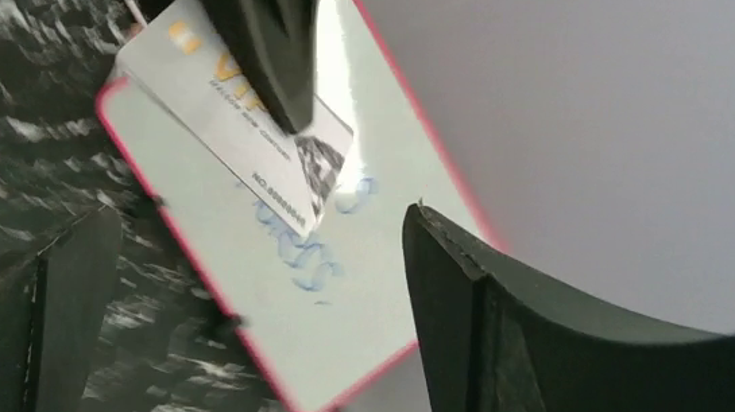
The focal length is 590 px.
Input: remaining end effector advance to the card seen at (x=178, y=61)?
Output: about 0.058 m
Input: distance left right from fingers to the card seen at (x=178, y=61)?
Output: left 0.026 m
